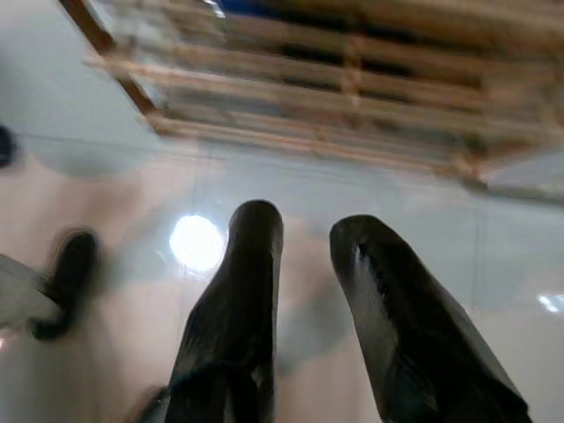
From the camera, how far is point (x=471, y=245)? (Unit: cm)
71.3 centimetres

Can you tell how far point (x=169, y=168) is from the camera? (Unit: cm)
67.6 centimetres

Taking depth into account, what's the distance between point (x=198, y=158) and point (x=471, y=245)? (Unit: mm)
565 millimetres

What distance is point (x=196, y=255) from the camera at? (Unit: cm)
67.9 centimetres

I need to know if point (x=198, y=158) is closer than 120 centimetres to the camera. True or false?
true

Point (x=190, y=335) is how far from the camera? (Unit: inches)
2.5 inches

